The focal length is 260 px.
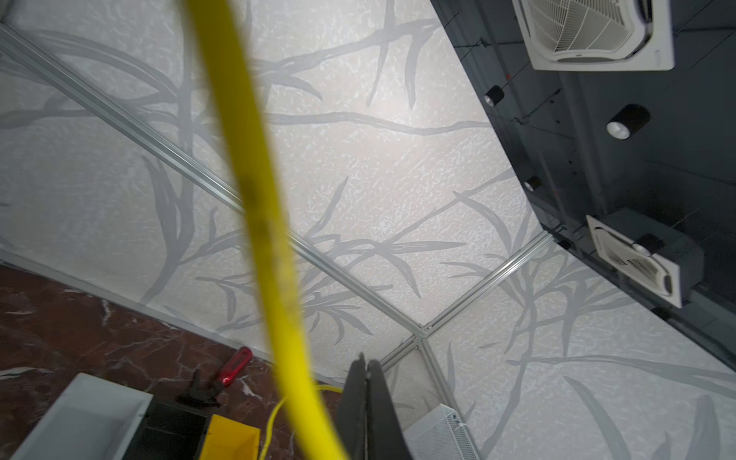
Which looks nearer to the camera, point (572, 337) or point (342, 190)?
point (342, 190)

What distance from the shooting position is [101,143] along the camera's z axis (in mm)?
495

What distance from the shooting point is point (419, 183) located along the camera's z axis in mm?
700

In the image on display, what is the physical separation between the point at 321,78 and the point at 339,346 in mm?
825

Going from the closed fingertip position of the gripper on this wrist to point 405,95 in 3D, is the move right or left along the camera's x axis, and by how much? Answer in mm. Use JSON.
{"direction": "right", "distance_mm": 89}

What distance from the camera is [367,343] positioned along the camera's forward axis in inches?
39.29

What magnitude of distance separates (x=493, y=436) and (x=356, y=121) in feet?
2.87

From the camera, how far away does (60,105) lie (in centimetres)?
45.3

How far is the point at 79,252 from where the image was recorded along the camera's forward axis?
582 mm

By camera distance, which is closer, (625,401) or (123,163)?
(123,163)

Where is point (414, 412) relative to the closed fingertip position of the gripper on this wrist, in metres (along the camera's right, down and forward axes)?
(0.168, 0.551, 0.813)

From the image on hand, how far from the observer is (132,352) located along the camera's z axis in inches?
22.99

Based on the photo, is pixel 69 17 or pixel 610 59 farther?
pixel 610 59

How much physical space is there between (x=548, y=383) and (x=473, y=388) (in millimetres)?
210

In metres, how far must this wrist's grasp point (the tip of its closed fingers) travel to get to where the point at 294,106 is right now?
0.56

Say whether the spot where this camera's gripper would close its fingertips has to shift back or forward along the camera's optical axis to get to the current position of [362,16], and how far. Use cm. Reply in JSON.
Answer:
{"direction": "forward", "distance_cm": 39.7}

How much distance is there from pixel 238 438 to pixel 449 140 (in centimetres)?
83.4

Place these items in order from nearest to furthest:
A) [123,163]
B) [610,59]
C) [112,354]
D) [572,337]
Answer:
1. [123,163]
2. [112,354]
3. [572,337]
4. [610,59]

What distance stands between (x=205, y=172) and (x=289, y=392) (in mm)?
588

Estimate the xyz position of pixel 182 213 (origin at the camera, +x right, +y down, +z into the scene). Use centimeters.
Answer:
(-42.6, -3.3, 59.6)

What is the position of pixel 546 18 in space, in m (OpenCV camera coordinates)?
(1.211, -1.322, 1.733)

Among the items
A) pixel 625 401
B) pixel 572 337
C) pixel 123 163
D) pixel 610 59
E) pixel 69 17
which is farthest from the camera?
pixel 610 59

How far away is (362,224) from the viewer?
72.8cm

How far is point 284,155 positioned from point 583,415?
0.93 metres

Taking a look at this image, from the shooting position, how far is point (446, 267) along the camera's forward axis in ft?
2.91

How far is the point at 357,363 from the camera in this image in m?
0.09

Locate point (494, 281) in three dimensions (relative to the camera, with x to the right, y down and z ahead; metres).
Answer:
(0.463, 0.176, 0.935)
